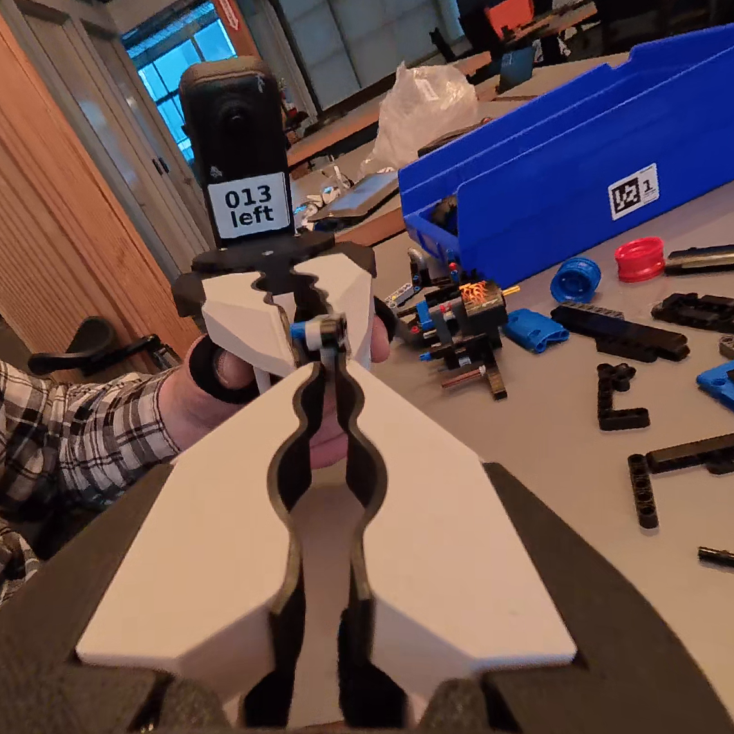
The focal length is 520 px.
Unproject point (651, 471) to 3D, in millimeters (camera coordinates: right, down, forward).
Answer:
(132, 52, 249)

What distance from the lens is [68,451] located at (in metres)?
0.406

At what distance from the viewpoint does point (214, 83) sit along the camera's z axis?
0.779 feet

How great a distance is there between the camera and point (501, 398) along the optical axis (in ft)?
1.130

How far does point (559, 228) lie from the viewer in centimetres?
46.6

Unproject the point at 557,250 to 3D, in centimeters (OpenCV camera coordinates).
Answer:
(16.2, -9.5, 47.6)

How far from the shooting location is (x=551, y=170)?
0.441m

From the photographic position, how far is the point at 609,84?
62.4cm

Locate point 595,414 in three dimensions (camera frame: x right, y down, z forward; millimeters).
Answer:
(126, 30, 299)

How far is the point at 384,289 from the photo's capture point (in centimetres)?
61.7

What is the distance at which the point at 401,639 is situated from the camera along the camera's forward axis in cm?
6.6

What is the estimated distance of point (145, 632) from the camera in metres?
0.061
